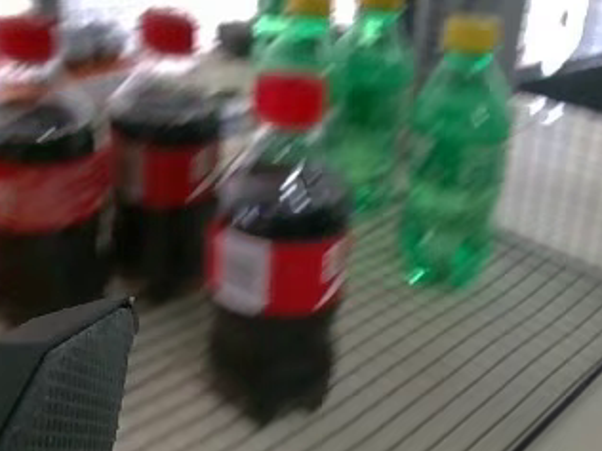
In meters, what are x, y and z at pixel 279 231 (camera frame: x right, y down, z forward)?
(-0.009, 0.003, 0.302)

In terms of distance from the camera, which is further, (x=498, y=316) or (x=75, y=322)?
(x=498, y=316)

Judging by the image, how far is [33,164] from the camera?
338 millimetres

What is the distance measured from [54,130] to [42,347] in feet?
0.923

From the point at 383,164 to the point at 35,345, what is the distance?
1.482 feet

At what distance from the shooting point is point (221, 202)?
30.9cm

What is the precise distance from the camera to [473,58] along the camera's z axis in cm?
41.5

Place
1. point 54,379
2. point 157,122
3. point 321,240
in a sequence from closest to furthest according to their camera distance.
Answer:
point 54,379 → point 321,240 → point 157,122

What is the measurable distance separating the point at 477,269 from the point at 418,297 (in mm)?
45

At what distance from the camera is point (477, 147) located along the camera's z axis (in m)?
0.425

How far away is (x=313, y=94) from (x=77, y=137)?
4.56 inches

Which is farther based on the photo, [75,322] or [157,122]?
[157,122]

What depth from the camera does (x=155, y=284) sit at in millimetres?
406

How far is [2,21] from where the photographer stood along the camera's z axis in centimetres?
32.6

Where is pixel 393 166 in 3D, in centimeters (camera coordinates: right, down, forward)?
(6.5, -4.1, 52.5)

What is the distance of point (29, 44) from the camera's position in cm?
33.0

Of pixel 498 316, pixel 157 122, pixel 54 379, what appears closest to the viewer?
pixel 54 379

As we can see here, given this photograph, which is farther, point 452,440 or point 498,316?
point 498,316

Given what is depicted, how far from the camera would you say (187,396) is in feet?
1.162

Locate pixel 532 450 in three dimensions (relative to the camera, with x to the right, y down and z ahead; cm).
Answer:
(10.5, 10.2, 33.2)

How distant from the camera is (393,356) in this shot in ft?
1.289

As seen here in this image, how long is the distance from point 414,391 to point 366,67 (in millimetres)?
218

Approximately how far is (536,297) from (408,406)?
14.1cm
